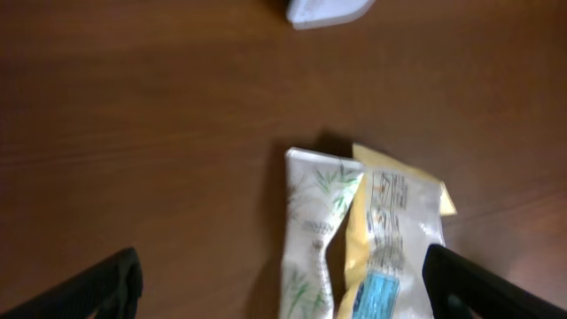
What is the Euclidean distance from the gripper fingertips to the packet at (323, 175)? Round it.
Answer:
about 19cm
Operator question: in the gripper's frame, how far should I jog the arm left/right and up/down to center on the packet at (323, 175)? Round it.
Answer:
right by 4cm, down by 6cm
